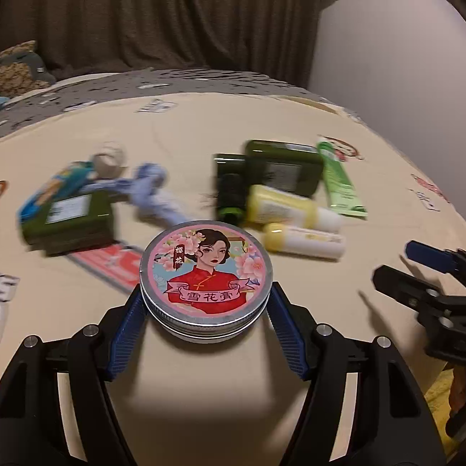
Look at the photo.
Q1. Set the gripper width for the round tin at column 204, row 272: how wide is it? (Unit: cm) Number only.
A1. 6.2

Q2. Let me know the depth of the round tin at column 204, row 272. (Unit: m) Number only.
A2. 0.104

